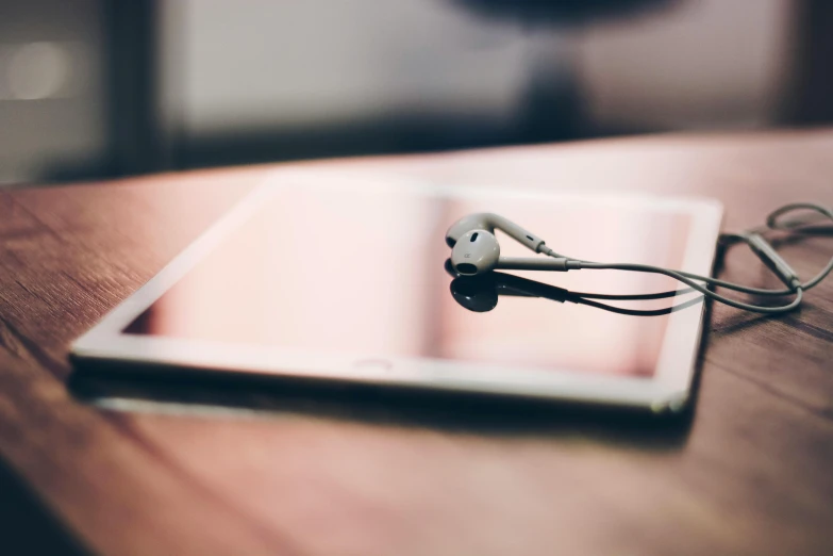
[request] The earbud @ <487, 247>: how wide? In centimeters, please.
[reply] Around 1.8cm across.
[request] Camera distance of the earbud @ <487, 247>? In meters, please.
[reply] The earbud @ <487, 247> sits about 0.398m away.
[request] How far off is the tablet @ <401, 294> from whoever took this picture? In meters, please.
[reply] Maybe 0.383m.
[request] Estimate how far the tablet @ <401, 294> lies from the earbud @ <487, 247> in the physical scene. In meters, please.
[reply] I'd say 0.035m.
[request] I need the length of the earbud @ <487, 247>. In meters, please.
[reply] Estimated 0.039m.
